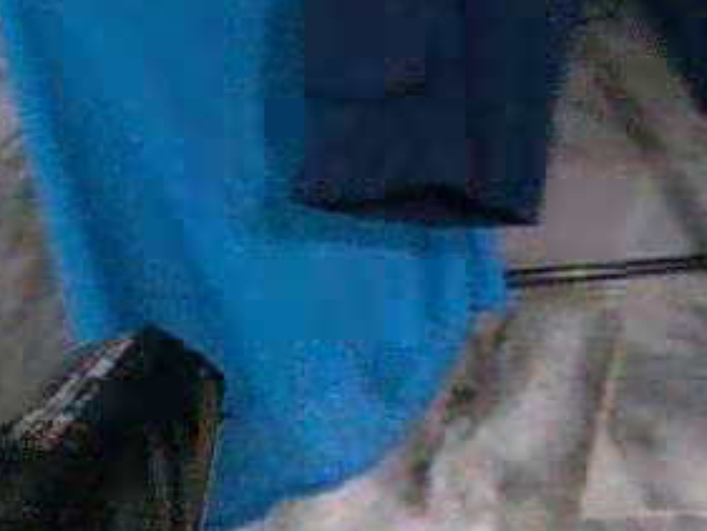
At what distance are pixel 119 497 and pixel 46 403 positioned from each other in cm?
1.5

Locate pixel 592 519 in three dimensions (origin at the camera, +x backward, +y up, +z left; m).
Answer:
(-0.886, -0.228, -0.216)

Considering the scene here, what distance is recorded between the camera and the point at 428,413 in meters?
1.008

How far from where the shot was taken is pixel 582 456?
944mm

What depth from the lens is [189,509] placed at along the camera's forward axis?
89mm

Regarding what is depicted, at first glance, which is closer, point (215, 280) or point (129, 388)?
point (129, 388)

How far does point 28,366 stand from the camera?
112.7 centimetres

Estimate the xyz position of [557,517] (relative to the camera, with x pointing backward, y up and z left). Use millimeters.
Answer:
(-893, -227, -185)

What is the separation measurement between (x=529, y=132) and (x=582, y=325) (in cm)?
60.5

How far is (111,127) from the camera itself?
0.507m

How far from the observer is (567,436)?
966 millimetres

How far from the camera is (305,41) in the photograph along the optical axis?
0.486 metres

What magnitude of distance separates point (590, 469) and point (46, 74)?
0.638 meters

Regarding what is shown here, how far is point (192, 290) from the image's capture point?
566mm

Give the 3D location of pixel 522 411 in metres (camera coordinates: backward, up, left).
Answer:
(-0.997, -0.145, -0.169)

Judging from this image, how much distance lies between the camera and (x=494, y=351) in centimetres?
106.9

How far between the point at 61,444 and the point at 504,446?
92.2 centimetres

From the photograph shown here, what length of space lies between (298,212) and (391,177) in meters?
0.119

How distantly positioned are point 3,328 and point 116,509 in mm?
1173
